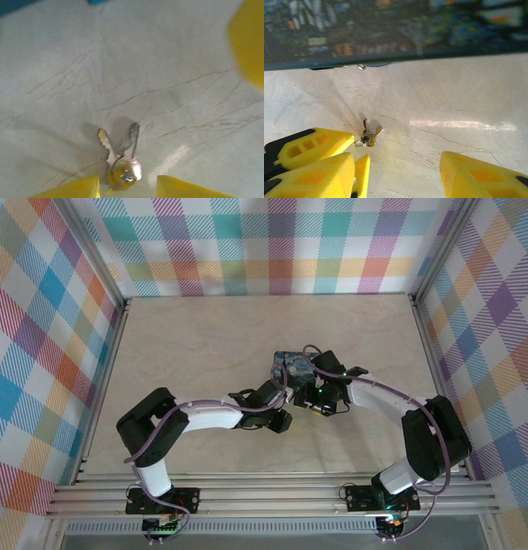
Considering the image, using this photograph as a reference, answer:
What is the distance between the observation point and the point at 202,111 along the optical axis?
12.0 cm

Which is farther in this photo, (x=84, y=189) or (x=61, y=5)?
(x=61, y=5)

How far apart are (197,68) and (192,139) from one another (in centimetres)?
3.9

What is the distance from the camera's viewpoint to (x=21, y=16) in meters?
0.094

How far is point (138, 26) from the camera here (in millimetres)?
111

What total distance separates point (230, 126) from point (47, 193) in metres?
0.102

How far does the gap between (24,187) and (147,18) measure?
0.099m

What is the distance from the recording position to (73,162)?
97 mm

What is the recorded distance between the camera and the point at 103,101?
0.103 metres

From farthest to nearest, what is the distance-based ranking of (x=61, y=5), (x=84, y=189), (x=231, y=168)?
(x=231, y=168) > (x=61, y=5) > (x=84, y=189)

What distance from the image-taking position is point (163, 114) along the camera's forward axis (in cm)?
11.2

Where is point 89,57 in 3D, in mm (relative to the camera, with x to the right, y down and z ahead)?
(-20, -20, 102)

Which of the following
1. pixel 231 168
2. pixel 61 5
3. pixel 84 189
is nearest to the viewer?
pixel 84 189

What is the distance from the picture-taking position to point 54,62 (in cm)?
9.7

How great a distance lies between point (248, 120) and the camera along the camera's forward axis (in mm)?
129

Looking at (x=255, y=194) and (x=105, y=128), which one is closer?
(x=105, y=128)

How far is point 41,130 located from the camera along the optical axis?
94mm

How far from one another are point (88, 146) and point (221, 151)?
0.245 ft

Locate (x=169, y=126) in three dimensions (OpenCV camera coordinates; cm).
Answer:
(1.9, 1.5, 11.3)

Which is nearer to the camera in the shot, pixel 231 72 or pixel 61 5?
pixel 61 5

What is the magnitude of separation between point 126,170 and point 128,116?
26 millimetres

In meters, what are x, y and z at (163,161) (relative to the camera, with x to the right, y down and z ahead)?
(0.016, 0.032, 0.111)
